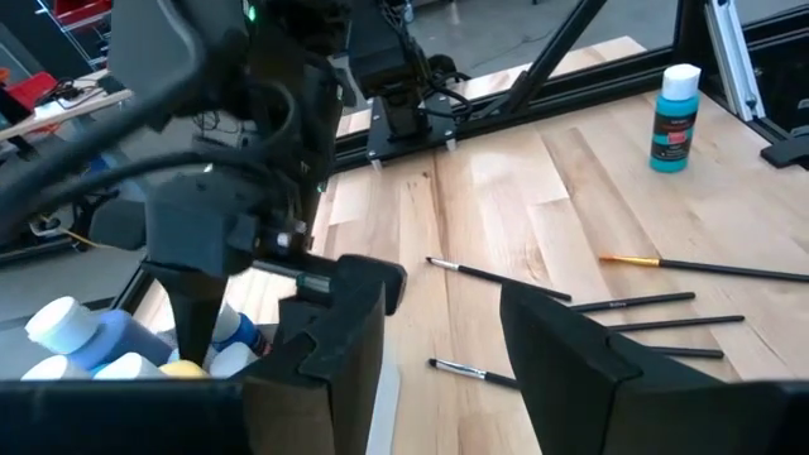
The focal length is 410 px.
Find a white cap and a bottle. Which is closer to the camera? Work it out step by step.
White cap: at (63, 326), depth ~ 19.3 cm
Bottle: at (678, 99), depth ~ 35.9 cm
Depths: 19.3 < 35.9
Closer to the camera: white cap
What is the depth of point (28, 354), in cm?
190.0
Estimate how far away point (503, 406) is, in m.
0.289
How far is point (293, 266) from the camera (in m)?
0.232
